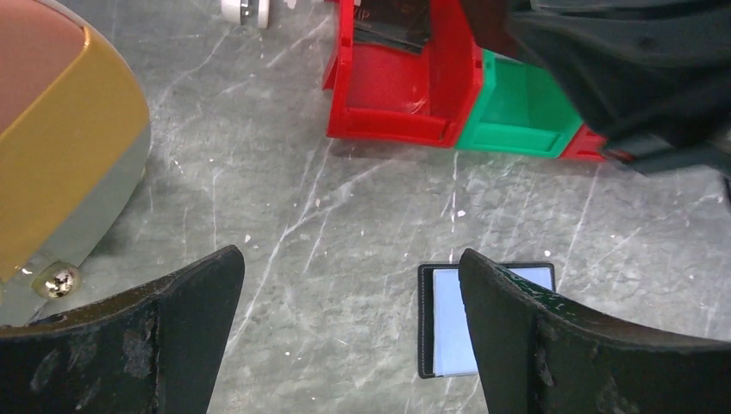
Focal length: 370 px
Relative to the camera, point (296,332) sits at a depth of 31.6 cm.
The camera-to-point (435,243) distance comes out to 36.3 cm.
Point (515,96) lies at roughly 41.1 cm from the camera.
